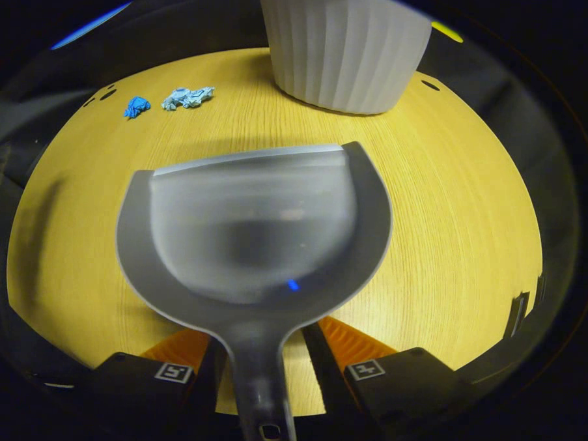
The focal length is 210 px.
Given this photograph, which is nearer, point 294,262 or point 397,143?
point 294,262

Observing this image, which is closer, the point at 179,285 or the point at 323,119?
the point at 179,285

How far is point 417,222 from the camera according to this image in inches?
6.98

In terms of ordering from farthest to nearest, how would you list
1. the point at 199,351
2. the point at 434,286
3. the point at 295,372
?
the point at 434,286 > the point at 295,372 > the point at 199,351

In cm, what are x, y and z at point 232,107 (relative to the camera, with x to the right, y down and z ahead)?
(-7.3, -16.7, 22.6)

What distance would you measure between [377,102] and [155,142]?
278 millimetres

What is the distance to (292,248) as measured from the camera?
0.528ft

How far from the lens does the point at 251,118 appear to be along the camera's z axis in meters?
0.218

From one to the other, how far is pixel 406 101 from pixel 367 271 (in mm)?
327

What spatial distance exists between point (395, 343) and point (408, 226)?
11.9 centimetres

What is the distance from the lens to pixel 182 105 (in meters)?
0.228

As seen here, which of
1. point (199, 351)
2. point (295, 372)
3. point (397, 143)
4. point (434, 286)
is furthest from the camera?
point (397, 143)

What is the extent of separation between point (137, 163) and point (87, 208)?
0.311ft

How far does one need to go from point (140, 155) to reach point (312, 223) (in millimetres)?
220

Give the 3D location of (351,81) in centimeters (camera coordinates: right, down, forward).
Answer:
(7.0, -16.9, 17.3)

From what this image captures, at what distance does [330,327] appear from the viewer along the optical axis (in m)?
0.114

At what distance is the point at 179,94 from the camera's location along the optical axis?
0.698 ft

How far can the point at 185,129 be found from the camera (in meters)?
0.208

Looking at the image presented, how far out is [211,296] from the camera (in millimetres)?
142

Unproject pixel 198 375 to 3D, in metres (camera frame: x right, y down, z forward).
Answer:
(-0.038, 0.078, 0.061)

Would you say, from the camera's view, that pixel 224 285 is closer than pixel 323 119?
Yes

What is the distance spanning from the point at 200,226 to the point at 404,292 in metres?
0.186

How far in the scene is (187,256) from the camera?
15.2 centimetres
